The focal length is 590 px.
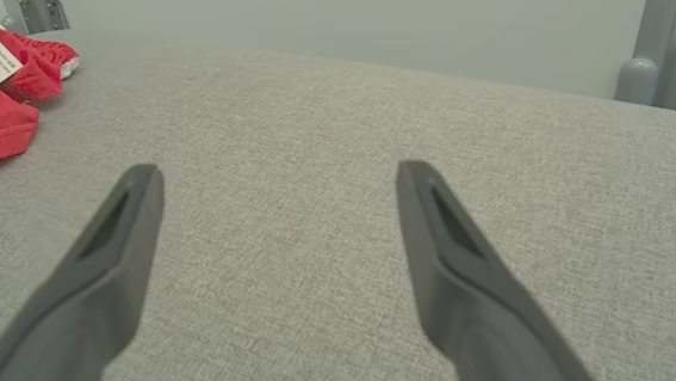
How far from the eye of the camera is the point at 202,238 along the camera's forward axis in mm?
290

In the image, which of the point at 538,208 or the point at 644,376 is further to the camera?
the point at 538,208

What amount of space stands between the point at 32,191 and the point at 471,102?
27.8cm

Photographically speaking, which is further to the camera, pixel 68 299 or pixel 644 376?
pixel 644 376

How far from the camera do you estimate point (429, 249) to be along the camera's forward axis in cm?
9.4

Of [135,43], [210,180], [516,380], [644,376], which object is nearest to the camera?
[516,380]

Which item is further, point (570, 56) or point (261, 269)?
point (570, 56)

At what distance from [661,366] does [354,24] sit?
2.212 feet

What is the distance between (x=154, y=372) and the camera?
23.3 cm

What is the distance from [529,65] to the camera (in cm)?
76.8

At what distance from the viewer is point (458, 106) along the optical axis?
15.45 inches

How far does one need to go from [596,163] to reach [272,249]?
178 millimetres

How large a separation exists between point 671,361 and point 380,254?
0.113 m

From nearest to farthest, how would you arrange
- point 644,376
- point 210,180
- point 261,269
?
point 644,376, point 261,269, point 210,180

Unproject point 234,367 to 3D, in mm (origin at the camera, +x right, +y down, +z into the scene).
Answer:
(-40, 68, 233)

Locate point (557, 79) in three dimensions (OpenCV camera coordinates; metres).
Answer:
(0.269, -0.138, 0.762)

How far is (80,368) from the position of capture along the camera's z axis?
7.1 centimetres

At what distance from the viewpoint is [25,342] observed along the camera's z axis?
0.069 meters

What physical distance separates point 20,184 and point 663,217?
1.110 ft

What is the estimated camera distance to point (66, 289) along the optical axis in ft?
0.254

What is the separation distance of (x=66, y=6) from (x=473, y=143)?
97.1 centimetres

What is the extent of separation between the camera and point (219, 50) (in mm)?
492

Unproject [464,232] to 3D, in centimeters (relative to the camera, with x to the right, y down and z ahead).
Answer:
(2.0, 0.6, 9.8)
